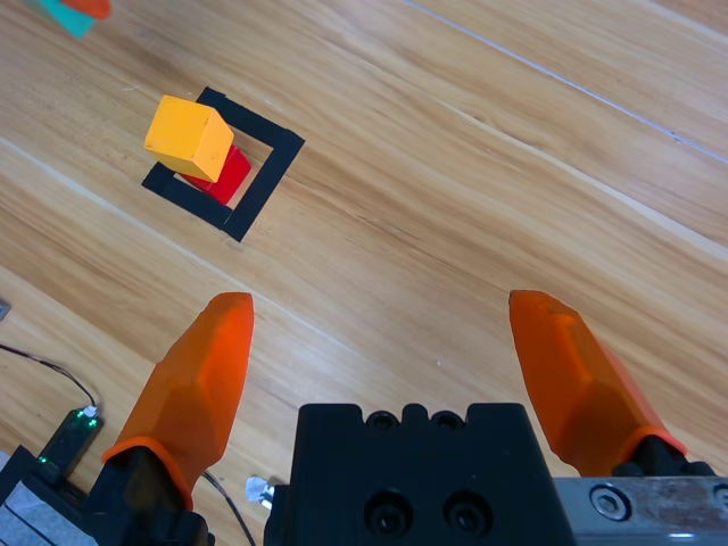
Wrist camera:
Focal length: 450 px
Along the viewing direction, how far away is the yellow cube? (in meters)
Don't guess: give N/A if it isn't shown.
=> 0.294 m
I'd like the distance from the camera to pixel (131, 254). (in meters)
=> 0.368 m
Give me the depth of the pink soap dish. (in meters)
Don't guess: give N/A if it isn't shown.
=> N/A
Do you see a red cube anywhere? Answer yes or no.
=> yes
